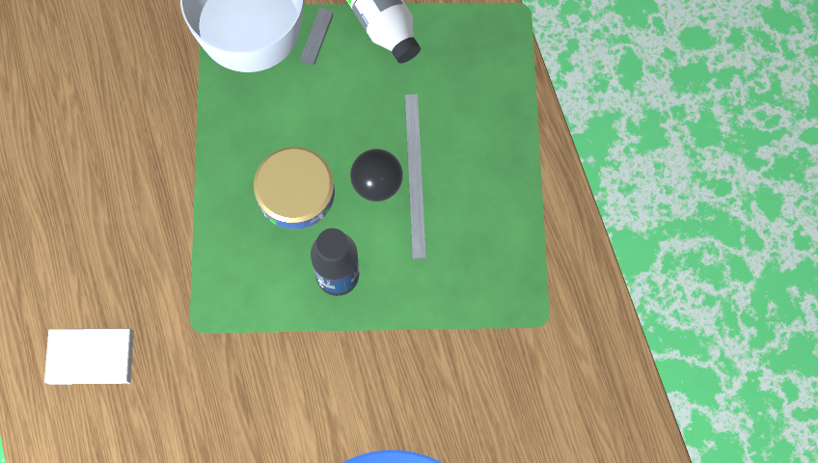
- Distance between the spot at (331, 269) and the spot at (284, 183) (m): 0.140 m
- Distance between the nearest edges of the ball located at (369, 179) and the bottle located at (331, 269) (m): 0.060 m
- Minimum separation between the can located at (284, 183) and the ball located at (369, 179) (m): 0.018 m
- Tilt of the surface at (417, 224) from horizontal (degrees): 0 degrees
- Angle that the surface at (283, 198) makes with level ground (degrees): 0 degrees
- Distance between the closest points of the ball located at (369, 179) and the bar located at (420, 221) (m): 0.015 m
